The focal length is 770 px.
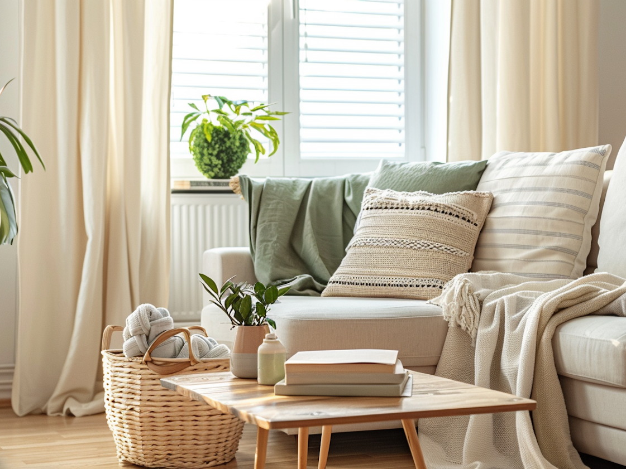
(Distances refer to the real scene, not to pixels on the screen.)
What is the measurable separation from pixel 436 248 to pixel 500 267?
0.72 feet

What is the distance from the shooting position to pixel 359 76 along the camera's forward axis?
376cm

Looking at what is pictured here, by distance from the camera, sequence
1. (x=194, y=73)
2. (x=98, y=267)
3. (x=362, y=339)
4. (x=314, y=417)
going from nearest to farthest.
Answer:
(x=314, y=417), (x=362, y=339), (x=98, y=267), (x=194, y=73)

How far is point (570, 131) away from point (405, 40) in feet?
3.07

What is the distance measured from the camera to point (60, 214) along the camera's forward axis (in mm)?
2928

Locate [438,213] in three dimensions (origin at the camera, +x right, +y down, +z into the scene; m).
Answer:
(0.41, -0.07, 2.54)

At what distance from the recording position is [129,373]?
6.77 feet

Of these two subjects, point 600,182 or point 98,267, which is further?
point 98,267

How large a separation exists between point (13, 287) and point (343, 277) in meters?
1.38

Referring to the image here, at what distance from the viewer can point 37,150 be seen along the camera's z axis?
9.57 ft

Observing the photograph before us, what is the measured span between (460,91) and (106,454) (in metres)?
2.20

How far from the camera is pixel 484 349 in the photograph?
2059 mm

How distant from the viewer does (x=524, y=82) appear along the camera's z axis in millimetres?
3430

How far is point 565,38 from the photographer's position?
3499mm

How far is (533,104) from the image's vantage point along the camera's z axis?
3.51 m

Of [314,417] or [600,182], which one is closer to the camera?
[314,417]

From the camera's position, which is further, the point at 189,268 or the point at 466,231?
the point at 189,268

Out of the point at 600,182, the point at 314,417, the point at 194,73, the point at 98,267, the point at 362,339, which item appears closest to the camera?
the point at 314,417

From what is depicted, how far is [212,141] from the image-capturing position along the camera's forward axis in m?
3.28

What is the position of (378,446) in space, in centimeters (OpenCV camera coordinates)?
(20, 64, 232)

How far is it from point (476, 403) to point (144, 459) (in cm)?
116

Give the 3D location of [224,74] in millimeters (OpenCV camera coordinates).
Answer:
(-408, -741, 3564)

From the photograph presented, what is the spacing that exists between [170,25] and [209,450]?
5.92ft
